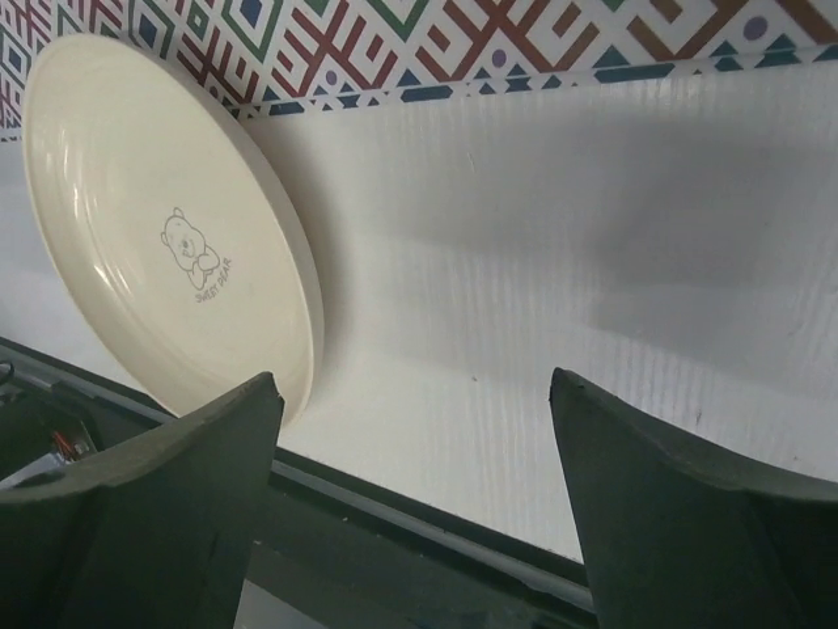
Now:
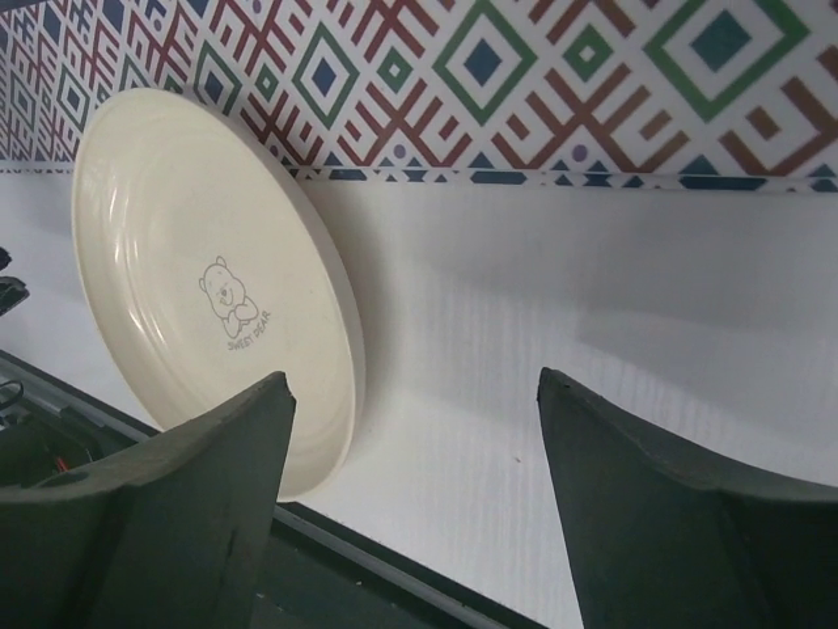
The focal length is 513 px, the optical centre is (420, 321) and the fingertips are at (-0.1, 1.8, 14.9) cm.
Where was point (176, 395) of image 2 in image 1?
[151, 351]
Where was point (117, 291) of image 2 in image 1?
[81, 249]
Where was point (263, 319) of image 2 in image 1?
[225, 266]
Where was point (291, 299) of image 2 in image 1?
[248, 244]
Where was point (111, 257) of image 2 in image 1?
[72, 214]
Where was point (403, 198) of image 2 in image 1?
[341, 127]
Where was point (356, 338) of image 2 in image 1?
[314, 290]
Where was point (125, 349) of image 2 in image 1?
[96, 309]
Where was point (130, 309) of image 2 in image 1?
[97, 267]
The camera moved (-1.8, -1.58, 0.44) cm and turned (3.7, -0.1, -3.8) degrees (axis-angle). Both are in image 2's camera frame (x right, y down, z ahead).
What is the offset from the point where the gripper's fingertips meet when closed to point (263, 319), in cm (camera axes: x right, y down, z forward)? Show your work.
In image 1: (225, 266)
Lens distortion: small
Without the rotation = (225, 266) rotated by (-3.7, 0.1, 3.8) degrees = (230, 287)
Disparity in x = 230 - 263 = -33 px
Pixels from centre = 230 - 420 = -190 px
Depth = (focal length * move right - pixels from centre * move ahead) / disparity = (513 * (-1.8) - (-190) * 0.44) / (-33) = (-923.4 - (-83.6)) / (-33) = -839.8 / (-33) = 25.4 cm
Right of the camera = (x - centre x) * depth / focal length = (263 - 420) * 25.4 / 513 = -7.8 cm
Down from the camera = (y - centre y) * depth / focal length = (319 - 321) * 25.4 / 513 = -0.1 cm
From the fingertips = (right, down, depth) - fingertips = (-7.8, -0.1, 25.4) - (-0.1, 1.8, 14.9) = (-7.7, -1.9, 10.5) cm
Between the fingers? no
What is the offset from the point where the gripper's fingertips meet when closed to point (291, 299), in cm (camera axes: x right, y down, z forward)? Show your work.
In image 1: (248, 244)
Lens distortion: small
Without the rotation = (248, 244) rotated by (-3.7, 0.1, 3.8) degrees = (255, 267)
Disparity in x = 255 - 291 = -36 px
Pixels from centre = 255 - 420 = -165 px
Depth = (focal length * move right - pixels from centre * move ahead) / disparity = (513 * (-1.8) - (-165) * 0.44) / (-36) = (-923.4 - (-72.6)) / (-36) = -850.8 / (-36) = 23.6 cm
Right of the camera = (x - centre x) * depth / focal length = (291 - 420) * 23.6 / 513 = -5.9 cm
Down from the camera = (y - centre y) * depth / focal length = (299 - 321) * 23.6 / 513 = -1.0 cm
From the fingertips = (right, down, depth) - fingertips = (-5.9, -1.0, 23.6) - (-0.1, 1.8, 14.9) = (-5.8, -2.8, 8.7) cm
Between the fingers? no
